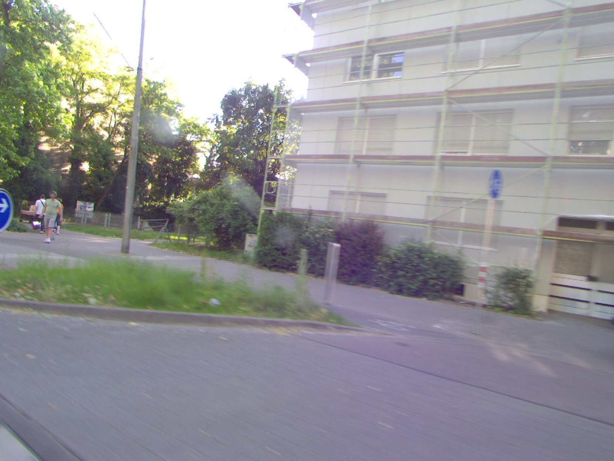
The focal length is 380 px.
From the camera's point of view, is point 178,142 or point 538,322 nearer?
point 538,322

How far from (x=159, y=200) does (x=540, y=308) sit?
36.3m

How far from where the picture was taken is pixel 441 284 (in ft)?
35.5

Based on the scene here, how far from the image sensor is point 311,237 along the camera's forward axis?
13.6 meters

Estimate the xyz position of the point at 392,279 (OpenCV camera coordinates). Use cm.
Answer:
(272, 148, 1181)

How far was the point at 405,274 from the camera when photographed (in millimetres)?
11432

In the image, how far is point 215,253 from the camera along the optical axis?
1662 centimetres

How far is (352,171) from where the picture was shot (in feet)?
46.9

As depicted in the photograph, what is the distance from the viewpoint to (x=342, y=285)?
487 inches

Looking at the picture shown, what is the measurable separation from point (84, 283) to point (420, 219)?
9.96 metres

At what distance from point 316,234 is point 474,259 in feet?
17.6

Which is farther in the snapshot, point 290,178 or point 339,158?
point 290,178

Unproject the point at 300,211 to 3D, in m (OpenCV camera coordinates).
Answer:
(-0.25, -0.68, 14.62)

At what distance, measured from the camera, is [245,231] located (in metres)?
17.0

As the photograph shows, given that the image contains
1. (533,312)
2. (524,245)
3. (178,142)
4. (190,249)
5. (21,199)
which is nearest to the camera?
(533,312)

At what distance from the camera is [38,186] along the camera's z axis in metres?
29.4

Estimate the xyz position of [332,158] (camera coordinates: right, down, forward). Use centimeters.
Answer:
(97, -254, 1402)

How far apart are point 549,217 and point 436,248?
3.30m

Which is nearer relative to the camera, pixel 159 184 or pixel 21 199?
pixel 21 199

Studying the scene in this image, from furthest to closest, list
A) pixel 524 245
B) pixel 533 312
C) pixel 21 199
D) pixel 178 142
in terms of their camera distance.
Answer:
pixel 178 142 → pixel 21 199 → pixel 524 245 → pixel 533 312

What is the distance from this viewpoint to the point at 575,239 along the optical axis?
9.78m

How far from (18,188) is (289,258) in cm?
2500

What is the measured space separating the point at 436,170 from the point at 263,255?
6.70 metres
